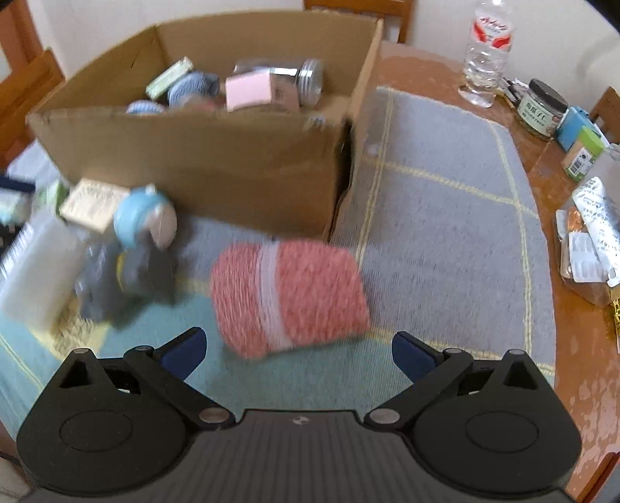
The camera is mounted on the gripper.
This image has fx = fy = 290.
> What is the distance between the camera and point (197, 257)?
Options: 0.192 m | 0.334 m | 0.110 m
0.192 m
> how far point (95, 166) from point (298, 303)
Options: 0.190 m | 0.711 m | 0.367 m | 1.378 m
0.190 m
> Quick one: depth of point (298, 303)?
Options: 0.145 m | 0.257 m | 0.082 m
0.145 m
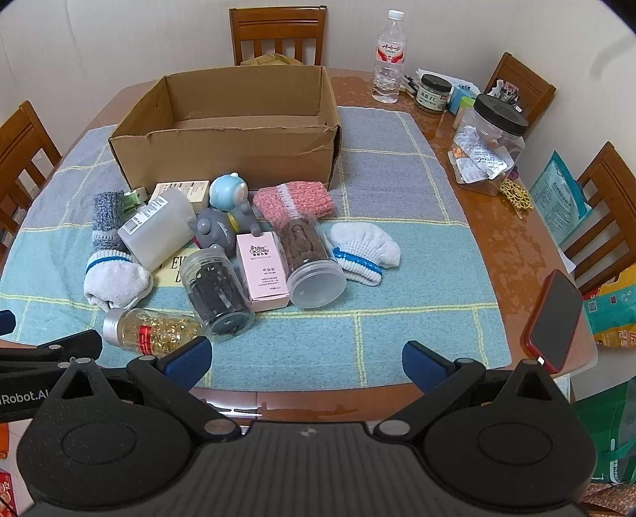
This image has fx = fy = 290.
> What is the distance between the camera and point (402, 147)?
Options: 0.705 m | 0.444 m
0.444 m
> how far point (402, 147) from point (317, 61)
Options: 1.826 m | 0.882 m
0.882 m
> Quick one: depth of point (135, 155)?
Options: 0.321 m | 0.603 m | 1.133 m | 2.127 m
0.321 m
